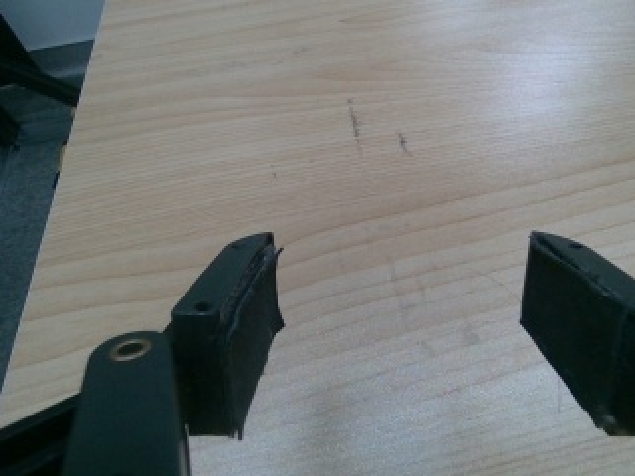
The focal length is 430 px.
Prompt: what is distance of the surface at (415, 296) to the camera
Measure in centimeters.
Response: Roughly 16.1 cm from the viewpoint.

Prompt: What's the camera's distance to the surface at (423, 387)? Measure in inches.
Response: I'd say 5.6 in.

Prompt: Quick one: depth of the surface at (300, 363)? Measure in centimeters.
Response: About 15.3 cm.

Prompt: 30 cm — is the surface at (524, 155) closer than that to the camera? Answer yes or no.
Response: yes

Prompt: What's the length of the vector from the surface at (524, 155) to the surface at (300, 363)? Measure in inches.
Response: Close to 5.4 in.

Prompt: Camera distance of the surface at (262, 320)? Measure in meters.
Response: Roughly 0.094 m from the viewpoint.

